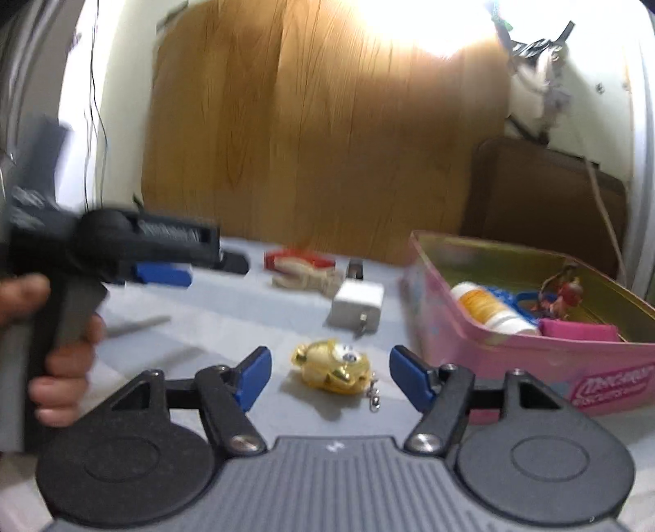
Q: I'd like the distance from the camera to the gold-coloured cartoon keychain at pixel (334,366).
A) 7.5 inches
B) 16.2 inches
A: A) 7.5 inches
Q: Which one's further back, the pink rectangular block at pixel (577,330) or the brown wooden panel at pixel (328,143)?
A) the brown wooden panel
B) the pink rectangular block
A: A) the brown wooden panel
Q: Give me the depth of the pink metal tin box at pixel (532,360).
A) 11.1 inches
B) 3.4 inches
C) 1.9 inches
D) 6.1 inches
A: D) 6.1 inches
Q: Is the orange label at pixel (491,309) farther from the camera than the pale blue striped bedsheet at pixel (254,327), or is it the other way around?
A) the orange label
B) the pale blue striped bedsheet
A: B) the pale blue striped bedsheet
